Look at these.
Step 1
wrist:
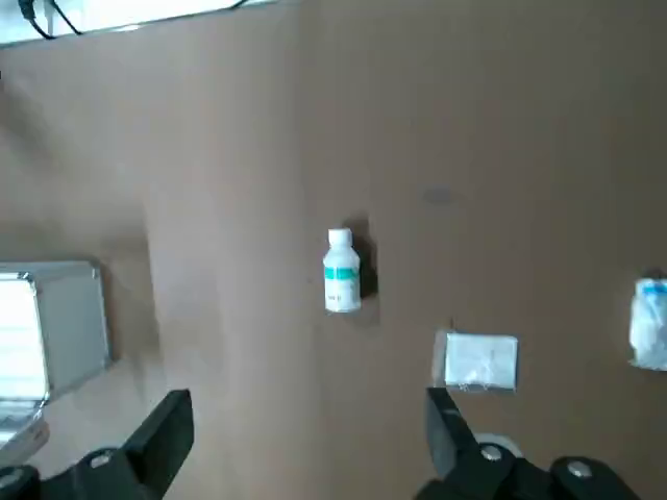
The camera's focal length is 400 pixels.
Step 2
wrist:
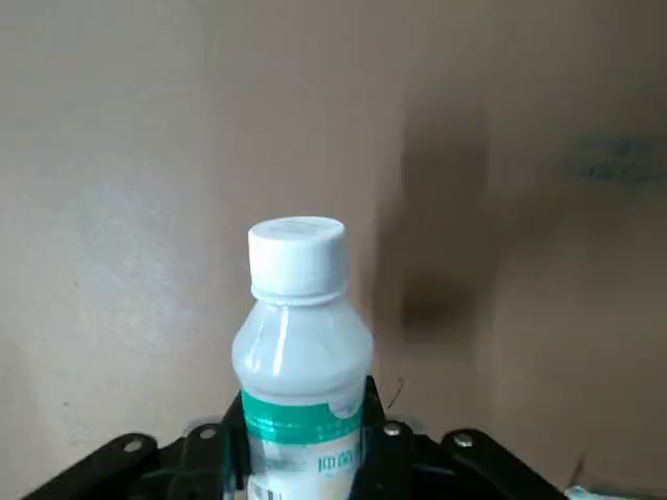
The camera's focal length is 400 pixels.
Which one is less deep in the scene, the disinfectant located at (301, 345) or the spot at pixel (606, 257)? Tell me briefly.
The disinfectant located at (301, 345) is nearer.
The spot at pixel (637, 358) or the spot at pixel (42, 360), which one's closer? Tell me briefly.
Should be the spot at pixel (637, 358).
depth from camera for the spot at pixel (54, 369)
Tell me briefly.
Its depth is about 230 mm.
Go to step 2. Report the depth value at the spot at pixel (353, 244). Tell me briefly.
Estimated at 190 mm.
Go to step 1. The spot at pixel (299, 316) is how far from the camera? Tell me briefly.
547 mm from the camera.
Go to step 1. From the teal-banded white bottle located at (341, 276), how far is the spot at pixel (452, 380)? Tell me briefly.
I'd say 208 mm.
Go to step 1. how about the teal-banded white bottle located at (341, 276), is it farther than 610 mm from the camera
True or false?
false
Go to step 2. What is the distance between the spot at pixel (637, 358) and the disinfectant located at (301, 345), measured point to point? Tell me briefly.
Close to 178 mm.
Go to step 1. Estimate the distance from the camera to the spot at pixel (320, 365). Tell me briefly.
Depth: 552 mm.
